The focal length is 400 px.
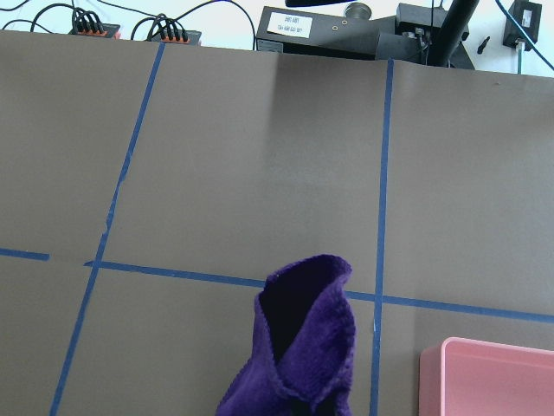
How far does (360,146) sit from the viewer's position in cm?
63.2

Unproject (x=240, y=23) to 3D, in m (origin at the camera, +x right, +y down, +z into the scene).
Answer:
(-0.078, -0.379, 0.830)

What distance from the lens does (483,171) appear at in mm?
614

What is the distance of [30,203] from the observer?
60.6cm

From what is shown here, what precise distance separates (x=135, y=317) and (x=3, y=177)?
12.38 inches

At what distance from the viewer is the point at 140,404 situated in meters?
0.509

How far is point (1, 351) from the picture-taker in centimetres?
53.2

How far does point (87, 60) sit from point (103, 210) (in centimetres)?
28.8

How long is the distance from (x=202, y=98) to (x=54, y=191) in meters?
0.273

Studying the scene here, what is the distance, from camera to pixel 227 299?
554mm

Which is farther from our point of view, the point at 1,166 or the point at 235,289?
the point at 1,166

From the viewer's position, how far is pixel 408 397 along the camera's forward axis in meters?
0.509

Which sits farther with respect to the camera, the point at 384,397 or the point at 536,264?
the point at 536,264

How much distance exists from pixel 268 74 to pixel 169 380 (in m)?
0.494

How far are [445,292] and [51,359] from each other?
0.538 meters

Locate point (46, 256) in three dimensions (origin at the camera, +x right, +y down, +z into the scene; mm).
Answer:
(-334, 73, 577)

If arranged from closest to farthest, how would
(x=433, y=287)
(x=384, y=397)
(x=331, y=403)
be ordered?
(x=331, y=403)
(x=384, y=397)
(x=433, y=287)

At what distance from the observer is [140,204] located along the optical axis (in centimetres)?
60.4

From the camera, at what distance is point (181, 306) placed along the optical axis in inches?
21.70

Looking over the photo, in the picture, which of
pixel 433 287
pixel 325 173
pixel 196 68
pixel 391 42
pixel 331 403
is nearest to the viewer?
pixel 331 403

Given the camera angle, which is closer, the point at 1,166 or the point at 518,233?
the point at 518,233

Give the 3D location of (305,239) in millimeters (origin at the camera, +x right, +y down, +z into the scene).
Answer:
(41, 48, 582)

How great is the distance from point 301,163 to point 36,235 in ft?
1.341
